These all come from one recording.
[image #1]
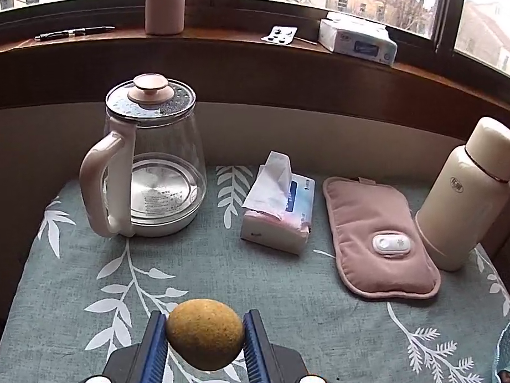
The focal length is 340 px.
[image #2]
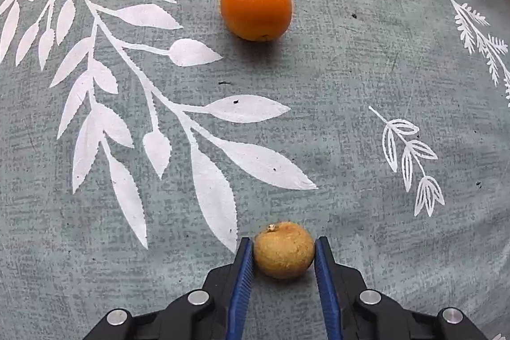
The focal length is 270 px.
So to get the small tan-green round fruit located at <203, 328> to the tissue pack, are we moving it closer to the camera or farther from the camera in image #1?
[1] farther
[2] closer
1
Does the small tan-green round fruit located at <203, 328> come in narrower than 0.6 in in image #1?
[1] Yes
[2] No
2
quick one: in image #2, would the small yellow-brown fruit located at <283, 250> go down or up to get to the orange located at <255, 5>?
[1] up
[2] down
1
